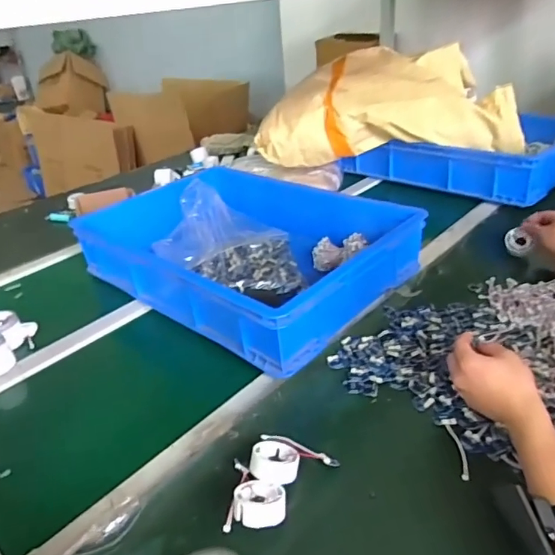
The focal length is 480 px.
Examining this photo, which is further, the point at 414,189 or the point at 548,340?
the point at 414,189

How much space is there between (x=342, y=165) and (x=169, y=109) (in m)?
1.569

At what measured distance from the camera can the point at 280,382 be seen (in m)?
0.685

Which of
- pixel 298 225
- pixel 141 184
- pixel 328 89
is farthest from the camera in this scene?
pixel 141 184

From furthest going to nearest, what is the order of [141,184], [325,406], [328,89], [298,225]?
[141,184] > [328,89] > [298,225] > [325,406]

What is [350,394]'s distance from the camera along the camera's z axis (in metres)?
0.664

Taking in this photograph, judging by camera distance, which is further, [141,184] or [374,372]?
[141,184]

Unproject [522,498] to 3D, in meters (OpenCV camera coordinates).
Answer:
(0.230, 0.207, 0.447)

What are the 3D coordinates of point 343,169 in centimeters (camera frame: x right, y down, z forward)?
(19.5, -31.9, 141.9)

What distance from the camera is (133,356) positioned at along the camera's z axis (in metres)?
0.836

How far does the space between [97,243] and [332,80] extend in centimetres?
71.5

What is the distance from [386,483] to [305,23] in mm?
2249

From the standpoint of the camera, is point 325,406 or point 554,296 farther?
point 554,296

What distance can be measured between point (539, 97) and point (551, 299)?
1.180m

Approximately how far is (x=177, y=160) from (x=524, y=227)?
111.8cm

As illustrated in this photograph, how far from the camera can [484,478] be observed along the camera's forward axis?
1.773ft

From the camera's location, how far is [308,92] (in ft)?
4.070

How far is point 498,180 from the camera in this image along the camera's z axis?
3.652ft

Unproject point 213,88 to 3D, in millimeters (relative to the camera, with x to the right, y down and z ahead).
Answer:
(-334, -989, 2502)

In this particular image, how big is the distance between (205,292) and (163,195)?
33.9cm

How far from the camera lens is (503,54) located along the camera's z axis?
1720 millimetres

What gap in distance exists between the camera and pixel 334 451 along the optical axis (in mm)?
578

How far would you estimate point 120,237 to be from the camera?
38.77 inches
